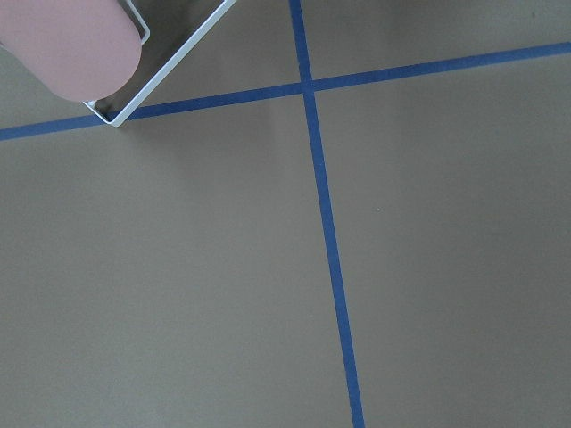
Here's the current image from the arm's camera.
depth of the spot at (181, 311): 36.7 centimeters
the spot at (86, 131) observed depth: 36.3 centimeters
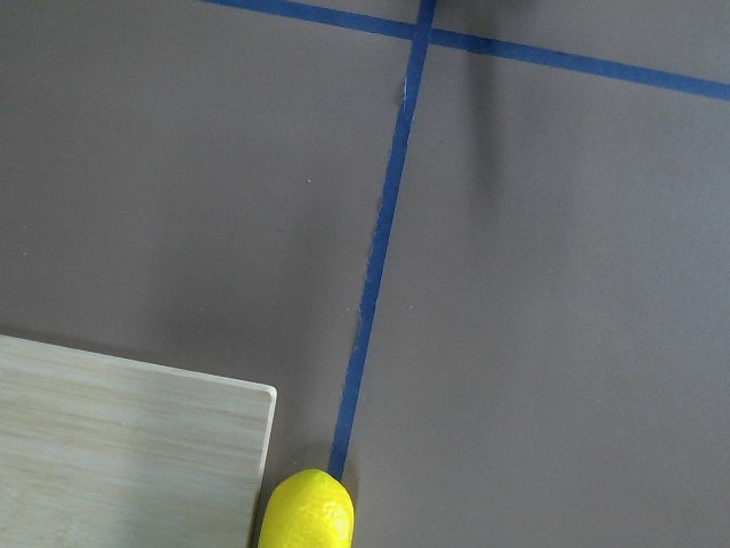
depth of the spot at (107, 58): 33.8 centimeters
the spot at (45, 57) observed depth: 33.8 centimeters
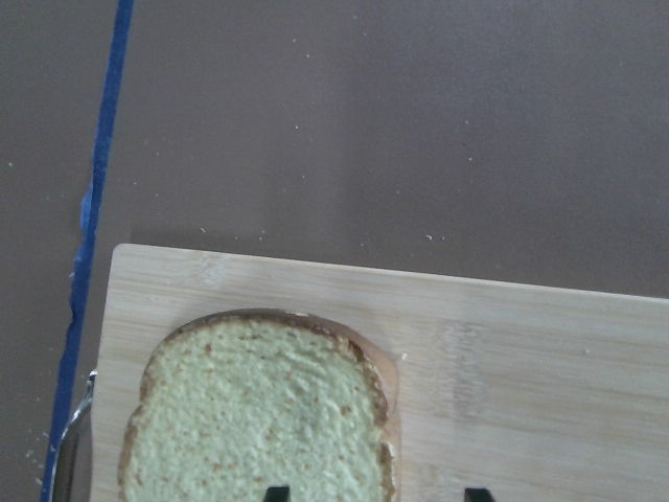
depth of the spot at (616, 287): 19.8 centimeters
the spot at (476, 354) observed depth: 19.4 centimeters
